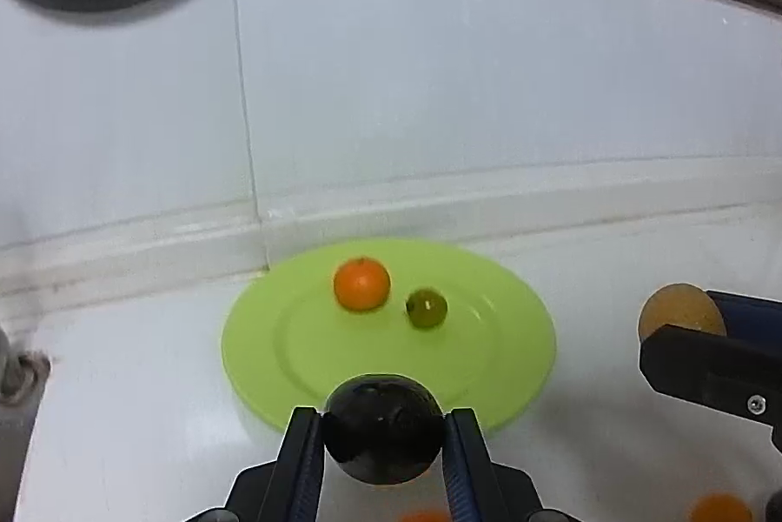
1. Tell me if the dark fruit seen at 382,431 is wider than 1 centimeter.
yes
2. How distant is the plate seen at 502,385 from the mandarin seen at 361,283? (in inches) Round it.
Roughly 5 inches in a straight line.
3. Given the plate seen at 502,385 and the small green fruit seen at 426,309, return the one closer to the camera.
The nearer one is the plate.
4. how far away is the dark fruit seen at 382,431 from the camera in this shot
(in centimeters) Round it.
About 11 centimeters from the camera.
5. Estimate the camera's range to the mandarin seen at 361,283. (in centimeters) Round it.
Around 38 centimeters.
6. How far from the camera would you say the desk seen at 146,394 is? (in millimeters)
The depth is 324 millimeters.
